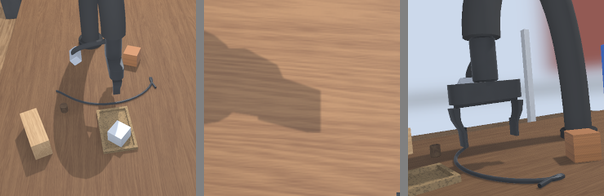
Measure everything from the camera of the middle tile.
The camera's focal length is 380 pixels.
<question>What's the depth of pixel (271, 21) in this frame, in centimetres? Digits only.</question>
<answer>14.0</answer>
<question>How much distance separates the camera from pixel (318, 29), in centimetres? Digits only.</question>
<answer>14.2</answer>
<question>From the viewpoint of this shot, is pixel (347, 179) under 34 centimetres away? Return a boolean.</question>
<answer>true</answer>
<question>Report the depth value at pixel (277, 184). Report lengths in centimetres. Digits only.</question>
<answer>18.2</answer>
<question>For the log: distance between pixel (318, 29) and pixel (347, 179), in centimetres? Digits only.</question>
<answer>7.6</answer>
<question>If you stretched a string from pixel (277, 184) straight to pixel (271, 21), how long would it be, in centimetres? Digits only.</question>
<answer>8.1</answer>
